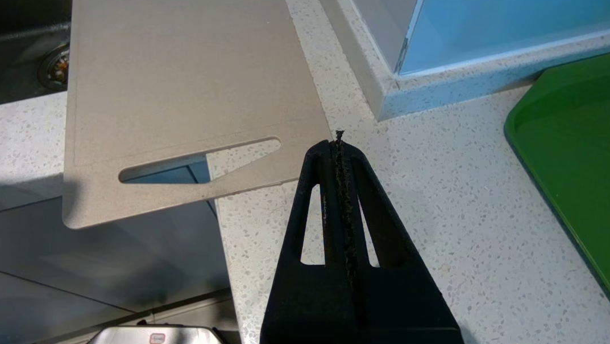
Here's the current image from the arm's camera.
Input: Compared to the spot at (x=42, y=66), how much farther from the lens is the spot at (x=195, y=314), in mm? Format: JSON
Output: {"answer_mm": 436}
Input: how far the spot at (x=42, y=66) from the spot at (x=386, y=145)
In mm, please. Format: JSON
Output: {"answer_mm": 684}
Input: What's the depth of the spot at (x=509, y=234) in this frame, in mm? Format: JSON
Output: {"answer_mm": 317}
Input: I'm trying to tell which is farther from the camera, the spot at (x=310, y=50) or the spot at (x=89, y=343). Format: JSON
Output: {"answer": "spot at (x=89, y=343)"}
